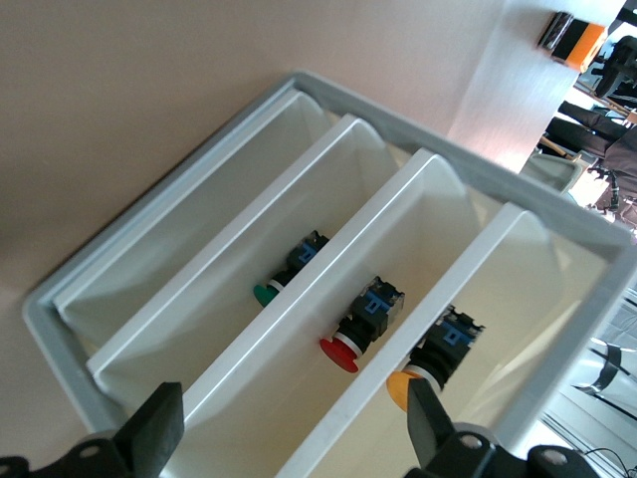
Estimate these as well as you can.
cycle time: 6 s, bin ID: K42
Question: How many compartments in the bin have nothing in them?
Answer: Just one

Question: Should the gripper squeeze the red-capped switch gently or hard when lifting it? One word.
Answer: Gently

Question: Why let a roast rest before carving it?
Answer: Resting lets the juices settle back into the meat so fewer run out when it's cut.

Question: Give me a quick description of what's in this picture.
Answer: A tilted wrist-camera view shows a divided grey and white bin on a table holding a few push-button switches, with dark gripper fingers at the bottom edge.

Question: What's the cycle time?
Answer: The cycle time is 6 s.

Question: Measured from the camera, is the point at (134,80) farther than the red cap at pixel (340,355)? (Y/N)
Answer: N.

